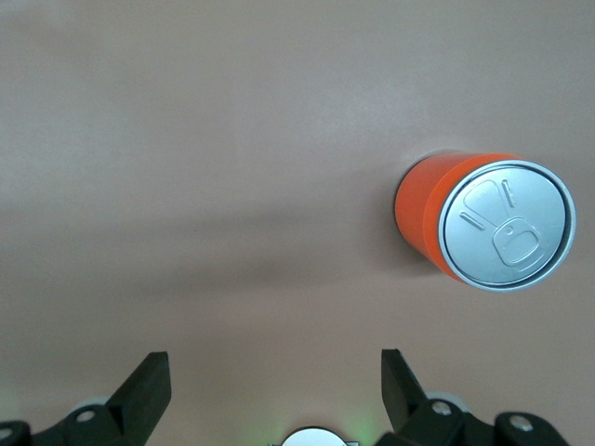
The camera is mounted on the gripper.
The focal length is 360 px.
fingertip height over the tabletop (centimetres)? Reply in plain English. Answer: The drop is 48.3 cm.
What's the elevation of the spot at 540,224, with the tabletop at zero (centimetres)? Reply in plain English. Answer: Its height is 19.5 cm.
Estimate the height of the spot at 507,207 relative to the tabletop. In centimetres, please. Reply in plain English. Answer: It's 19.6 cm up.
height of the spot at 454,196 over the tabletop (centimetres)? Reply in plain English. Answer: Its height is 19.2 cm.
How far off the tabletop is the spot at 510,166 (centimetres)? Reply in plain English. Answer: Its height is 19.2 cm.
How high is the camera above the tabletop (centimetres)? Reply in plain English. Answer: It's 63.2 cm up.
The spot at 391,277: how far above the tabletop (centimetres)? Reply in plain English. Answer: It's 0.0 cm up.
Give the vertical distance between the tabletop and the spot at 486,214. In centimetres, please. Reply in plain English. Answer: It's 19.6 cm up.
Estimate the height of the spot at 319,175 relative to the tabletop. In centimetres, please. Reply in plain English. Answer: Its height is 0.0 cm.
